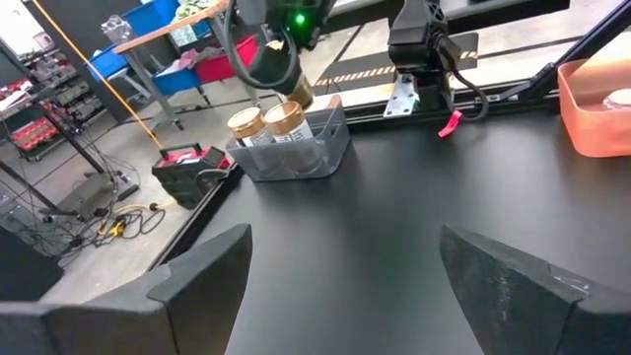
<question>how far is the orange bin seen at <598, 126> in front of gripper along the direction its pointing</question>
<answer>24.3 cm.</answer>
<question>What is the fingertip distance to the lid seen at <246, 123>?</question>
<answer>44.1 cm.</answer>
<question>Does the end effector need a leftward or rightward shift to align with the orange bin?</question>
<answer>Right.</answer>
